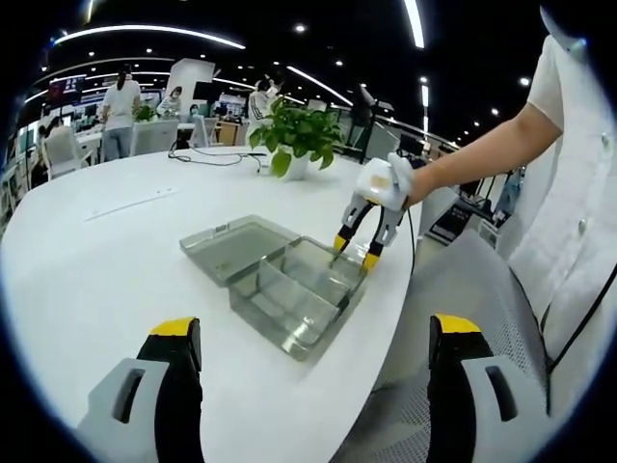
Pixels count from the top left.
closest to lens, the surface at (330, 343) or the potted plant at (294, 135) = The surface at (330, 343)
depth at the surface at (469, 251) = 27.3 centimeters
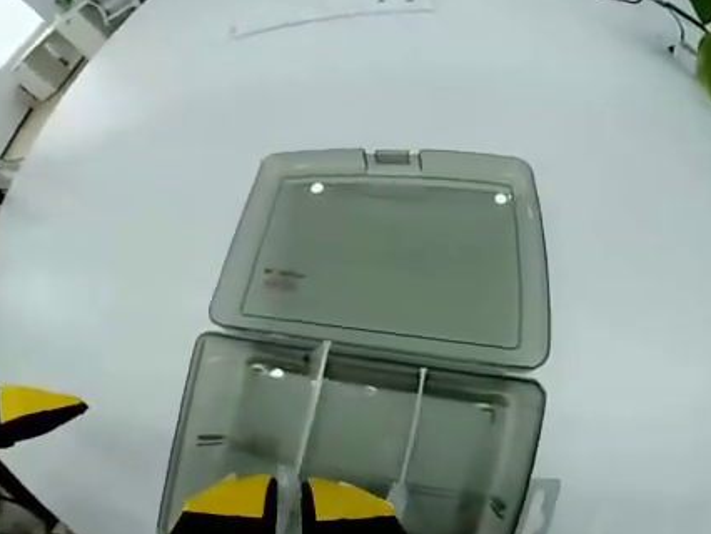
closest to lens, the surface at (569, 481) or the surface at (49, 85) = The surface at (569, 481)
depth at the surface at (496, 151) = 22.6 centimeters
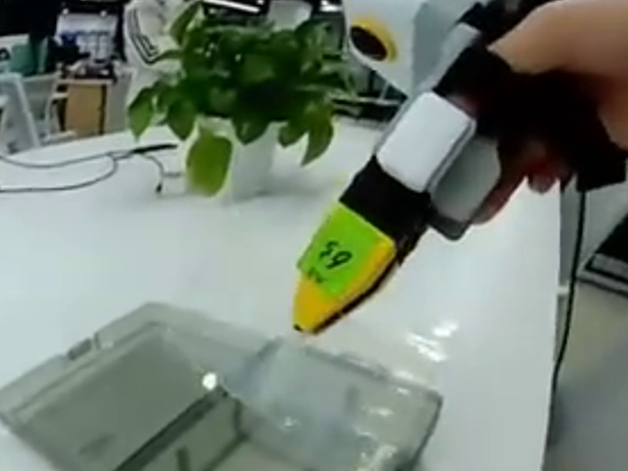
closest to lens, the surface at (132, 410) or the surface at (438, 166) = The surface at (438, 166)
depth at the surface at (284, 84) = 68.0 centimeters
